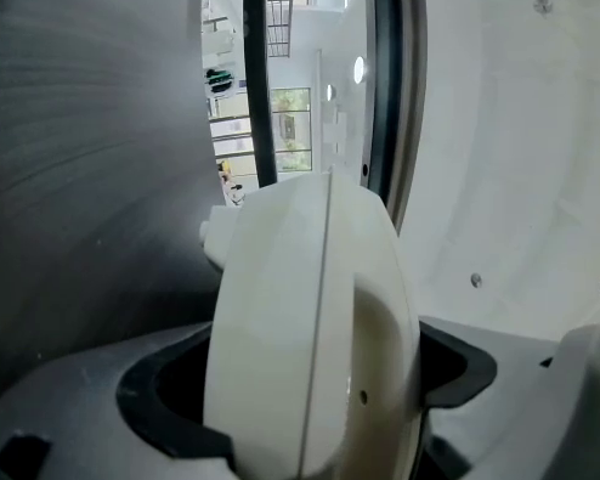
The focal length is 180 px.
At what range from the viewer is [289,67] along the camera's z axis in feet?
17.618

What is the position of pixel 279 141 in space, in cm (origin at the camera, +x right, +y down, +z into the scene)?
(-88.3, -413.2, 710.5)

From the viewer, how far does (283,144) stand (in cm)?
716.6

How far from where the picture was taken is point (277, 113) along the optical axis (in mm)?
6467

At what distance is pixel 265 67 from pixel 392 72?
17.8 centimetres

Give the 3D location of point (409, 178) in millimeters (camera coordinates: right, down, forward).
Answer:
(187, -105, 271)

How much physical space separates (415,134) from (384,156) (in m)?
0.064

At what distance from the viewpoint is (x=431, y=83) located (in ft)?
7.610

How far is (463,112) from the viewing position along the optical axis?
196.1cm

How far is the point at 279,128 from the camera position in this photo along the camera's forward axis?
22.275 ft

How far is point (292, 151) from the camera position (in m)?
7.338

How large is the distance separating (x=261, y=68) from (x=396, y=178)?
0.857ft

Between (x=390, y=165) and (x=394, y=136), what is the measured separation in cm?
4.6

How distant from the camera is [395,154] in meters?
0.248

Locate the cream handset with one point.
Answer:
[300, 322]
